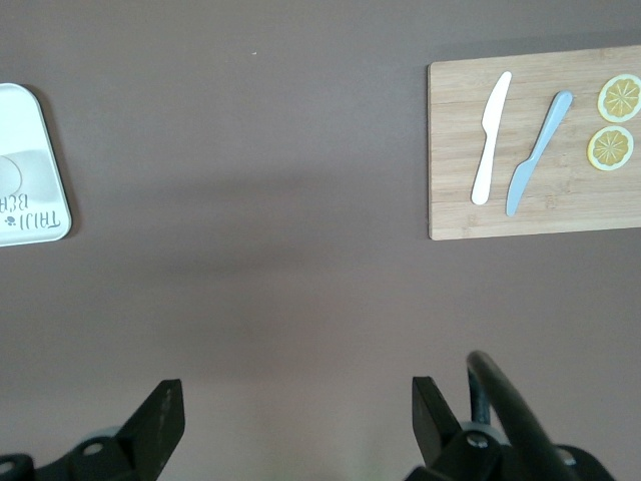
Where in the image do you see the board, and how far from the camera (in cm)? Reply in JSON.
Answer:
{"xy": [531, 150], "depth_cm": 51.9}

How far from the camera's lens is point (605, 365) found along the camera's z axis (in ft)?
1.997

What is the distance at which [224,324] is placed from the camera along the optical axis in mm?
607

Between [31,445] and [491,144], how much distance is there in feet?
2.928

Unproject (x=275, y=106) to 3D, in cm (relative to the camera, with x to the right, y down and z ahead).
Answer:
(-6.4, -18.5, 52.9)

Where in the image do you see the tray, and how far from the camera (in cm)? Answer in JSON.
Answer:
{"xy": [30, 165], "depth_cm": 55.2}

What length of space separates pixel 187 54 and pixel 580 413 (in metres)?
0.814

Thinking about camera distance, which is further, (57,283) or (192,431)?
(192,431)

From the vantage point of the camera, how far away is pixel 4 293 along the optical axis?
0.603 meters

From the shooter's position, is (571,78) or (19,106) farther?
(19,106)

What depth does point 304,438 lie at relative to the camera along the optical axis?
2.150ft

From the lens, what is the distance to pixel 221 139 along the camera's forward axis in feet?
1.774

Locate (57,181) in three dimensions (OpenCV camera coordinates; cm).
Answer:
(-38.5, -8.7, 55.7)

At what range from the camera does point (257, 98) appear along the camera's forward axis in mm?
527

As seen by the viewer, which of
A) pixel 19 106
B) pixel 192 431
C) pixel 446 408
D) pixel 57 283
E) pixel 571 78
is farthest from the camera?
pixel 192 431

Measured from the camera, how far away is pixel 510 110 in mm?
508

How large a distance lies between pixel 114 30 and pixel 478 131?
0.501 meters

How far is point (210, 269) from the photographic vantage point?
586 mm

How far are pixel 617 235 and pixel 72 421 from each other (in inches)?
36.18
